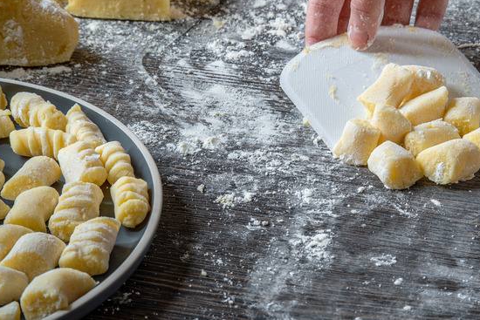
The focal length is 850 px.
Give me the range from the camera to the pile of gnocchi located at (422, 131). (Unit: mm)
472 mm

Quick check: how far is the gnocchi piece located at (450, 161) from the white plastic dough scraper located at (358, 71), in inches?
4.0 in

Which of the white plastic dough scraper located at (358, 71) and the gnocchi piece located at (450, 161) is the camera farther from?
The white plastic dough scraper

